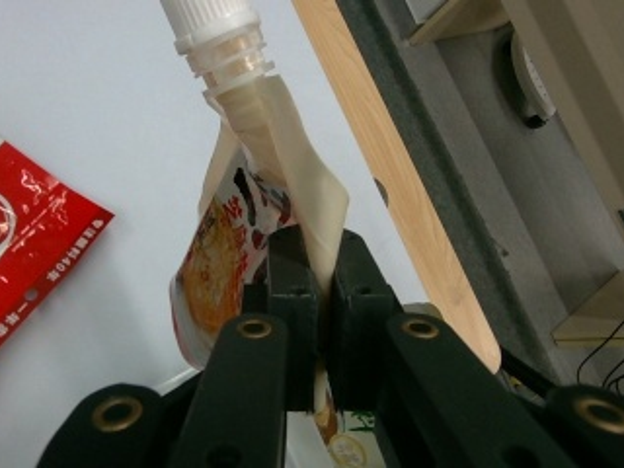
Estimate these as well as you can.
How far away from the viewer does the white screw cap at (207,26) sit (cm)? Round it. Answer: 8 cm
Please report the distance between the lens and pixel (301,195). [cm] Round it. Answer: 9 cm
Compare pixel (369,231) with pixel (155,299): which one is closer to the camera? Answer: pixel (155,299)
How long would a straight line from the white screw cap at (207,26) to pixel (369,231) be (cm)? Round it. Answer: 38 cm
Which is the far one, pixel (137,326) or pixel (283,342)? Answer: pixel (137,326)
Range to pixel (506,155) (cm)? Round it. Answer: 165 cm
